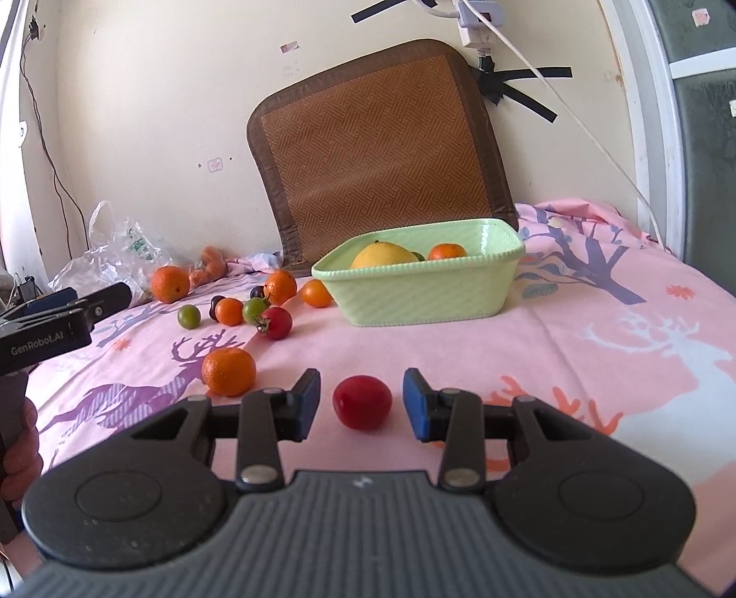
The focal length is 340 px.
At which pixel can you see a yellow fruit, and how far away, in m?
[382, 255], 0.270 m

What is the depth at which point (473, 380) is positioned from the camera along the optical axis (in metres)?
0.189

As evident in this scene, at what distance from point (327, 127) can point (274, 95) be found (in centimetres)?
11.9

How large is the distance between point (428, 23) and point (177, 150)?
0.536 meters

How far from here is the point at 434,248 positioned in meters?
0.355

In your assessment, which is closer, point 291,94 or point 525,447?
point 525,447

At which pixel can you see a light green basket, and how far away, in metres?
[420,295], 0.253 metres

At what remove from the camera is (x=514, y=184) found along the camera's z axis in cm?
48.5

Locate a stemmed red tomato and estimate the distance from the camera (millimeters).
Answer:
(276, 322), 288 millimeters

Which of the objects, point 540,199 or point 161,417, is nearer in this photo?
point 161,417

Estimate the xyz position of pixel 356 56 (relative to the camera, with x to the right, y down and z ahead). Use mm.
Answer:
(-4, -387, 462)

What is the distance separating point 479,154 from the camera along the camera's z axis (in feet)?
1.505

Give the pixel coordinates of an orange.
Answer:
[446, 251]

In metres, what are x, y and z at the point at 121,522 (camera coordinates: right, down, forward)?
(-0.039, 0.037, 0.036)

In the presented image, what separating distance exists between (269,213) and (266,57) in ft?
0.971

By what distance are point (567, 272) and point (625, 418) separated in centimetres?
21.2

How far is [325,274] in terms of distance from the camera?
26.0 cm

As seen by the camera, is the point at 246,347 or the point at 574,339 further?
the point at 246,347

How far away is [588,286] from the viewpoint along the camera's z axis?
0.860ft

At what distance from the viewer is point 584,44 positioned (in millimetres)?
357

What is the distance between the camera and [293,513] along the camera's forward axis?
0.153ft
